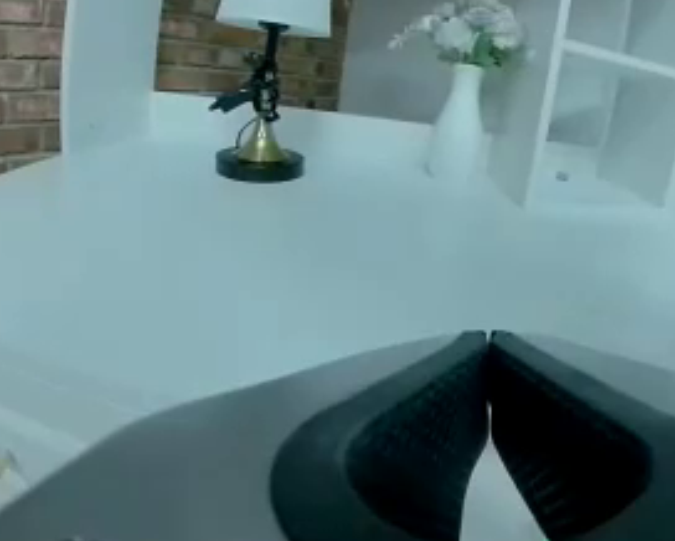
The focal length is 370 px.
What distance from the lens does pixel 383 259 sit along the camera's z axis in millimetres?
371

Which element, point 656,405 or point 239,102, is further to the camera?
point 239,102

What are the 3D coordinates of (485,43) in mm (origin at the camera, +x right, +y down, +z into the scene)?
(207, -338, 465)

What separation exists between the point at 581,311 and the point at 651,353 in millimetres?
71

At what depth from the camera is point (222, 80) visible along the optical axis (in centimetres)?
91.7

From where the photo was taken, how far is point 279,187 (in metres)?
0.531

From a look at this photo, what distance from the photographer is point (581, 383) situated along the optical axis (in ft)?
0.250

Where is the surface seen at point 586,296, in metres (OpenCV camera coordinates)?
(0.220, 0.037, 0.303)

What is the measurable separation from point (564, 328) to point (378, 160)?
0.512m

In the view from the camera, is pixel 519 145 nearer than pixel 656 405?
No

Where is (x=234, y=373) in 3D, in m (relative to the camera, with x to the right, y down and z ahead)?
(-0.062, 0.062, 0.245)

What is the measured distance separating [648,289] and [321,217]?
0.370 meters

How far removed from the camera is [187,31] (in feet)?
2.602

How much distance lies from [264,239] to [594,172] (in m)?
0.672

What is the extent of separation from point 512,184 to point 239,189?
1.321 feet

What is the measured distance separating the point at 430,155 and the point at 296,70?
65.5 centimetres

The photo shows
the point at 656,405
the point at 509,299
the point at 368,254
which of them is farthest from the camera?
the point at 368,254

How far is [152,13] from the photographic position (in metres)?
0.628

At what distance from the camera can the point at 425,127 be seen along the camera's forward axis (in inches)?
26.38

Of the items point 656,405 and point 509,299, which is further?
point 509,299

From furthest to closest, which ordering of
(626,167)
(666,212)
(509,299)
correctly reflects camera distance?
(626,167), (666,212), (509,299)

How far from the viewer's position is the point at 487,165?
64.1 centimetres

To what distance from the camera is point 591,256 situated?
372mm
